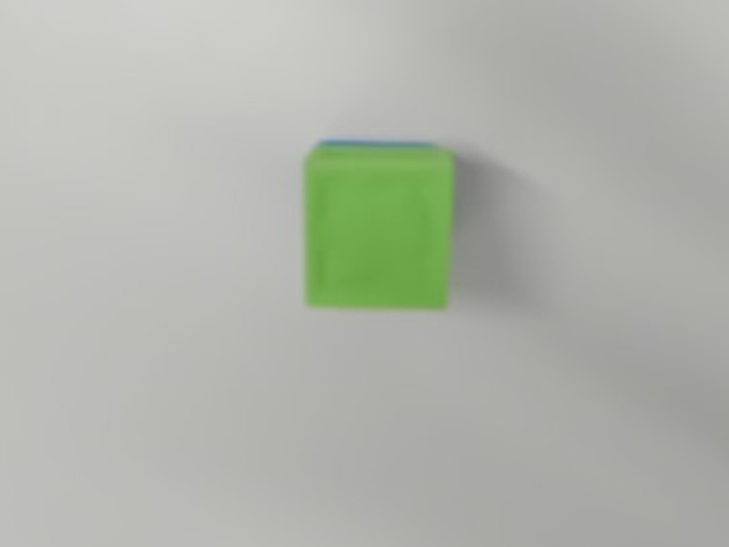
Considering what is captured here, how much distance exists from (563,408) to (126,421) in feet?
0.715

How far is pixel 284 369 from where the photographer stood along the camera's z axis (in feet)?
1.581

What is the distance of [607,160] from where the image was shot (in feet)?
1.503

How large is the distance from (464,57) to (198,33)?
0.119 metres

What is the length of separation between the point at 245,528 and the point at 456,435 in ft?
0.393

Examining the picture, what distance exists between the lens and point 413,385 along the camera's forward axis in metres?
0.483

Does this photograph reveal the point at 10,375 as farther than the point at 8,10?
Yes

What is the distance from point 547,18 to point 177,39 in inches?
6.51

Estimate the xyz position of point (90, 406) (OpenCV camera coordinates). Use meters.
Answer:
(-0.136, 0.066, 0.488)

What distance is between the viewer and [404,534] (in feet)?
1.640

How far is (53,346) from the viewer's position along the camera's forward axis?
0.481 m

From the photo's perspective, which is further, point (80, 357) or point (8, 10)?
point (80, 357)

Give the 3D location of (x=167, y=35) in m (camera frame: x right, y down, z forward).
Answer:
(-0.088, -0.105, 0.451)

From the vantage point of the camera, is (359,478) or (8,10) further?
(359,478)

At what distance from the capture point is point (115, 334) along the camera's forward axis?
0.480m

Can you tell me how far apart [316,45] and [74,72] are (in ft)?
0.361

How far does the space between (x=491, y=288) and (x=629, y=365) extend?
0.079 m

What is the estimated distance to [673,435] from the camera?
0.486m

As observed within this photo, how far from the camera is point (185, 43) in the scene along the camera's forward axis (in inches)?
17.77

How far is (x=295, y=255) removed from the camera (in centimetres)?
47.0

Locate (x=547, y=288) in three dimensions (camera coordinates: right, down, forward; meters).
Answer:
(0.088, 0.007, 0.471)
